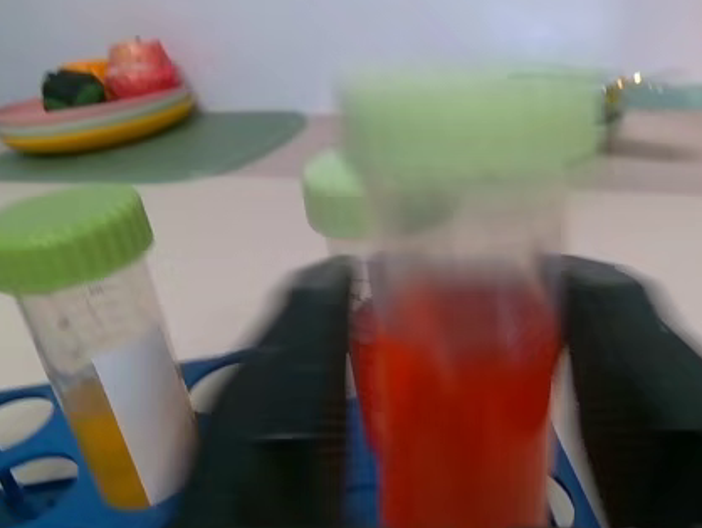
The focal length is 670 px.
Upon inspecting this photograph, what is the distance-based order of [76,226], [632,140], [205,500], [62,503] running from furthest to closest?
[632,140] → [62,503] → [76,226] → [205,500]

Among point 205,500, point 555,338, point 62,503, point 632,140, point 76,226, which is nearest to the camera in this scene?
point 205,500

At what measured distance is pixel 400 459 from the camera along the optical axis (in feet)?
0.363

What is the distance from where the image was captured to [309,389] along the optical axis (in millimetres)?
83

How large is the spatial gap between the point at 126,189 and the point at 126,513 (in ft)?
0.249

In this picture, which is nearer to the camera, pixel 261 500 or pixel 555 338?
pixel 261 500

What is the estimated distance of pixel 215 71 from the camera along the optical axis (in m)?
0.735

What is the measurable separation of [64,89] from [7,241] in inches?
23.28

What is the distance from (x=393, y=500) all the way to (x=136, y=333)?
66mm

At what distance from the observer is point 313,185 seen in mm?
150

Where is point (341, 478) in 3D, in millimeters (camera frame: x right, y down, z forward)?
(-1, 27, 83)

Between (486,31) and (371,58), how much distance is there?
0.383 feet

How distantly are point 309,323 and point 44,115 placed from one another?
24.61 inches

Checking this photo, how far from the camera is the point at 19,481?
0.190 metres

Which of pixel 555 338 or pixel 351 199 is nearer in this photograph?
pixel 555 338

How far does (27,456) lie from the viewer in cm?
18.3

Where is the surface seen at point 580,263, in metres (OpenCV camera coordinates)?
(0.037, 0.000, 0.104)

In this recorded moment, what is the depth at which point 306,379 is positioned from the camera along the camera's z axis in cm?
8.5

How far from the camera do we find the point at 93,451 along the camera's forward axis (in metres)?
0.153

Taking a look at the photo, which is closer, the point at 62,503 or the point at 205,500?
the point at 205,500

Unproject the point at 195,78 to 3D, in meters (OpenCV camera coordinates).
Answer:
(-0.170, -0.206, 0.750)

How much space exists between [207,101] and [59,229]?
65.5 cm

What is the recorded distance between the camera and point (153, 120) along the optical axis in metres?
0.671
